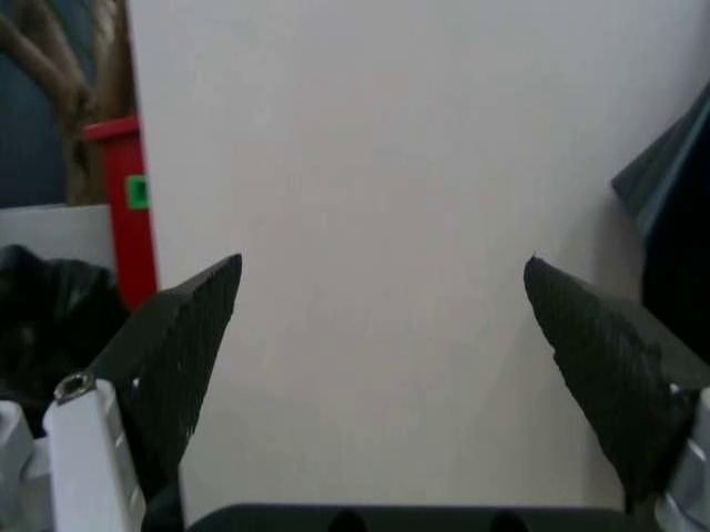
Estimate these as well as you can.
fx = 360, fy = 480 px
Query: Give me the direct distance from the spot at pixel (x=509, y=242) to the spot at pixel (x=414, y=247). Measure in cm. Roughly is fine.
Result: 10 centimeters
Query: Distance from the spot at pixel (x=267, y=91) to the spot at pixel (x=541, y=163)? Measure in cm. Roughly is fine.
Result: 30 centimeters
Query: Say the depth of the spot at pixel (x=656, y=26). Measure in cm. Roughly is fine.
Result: 34 centimeters
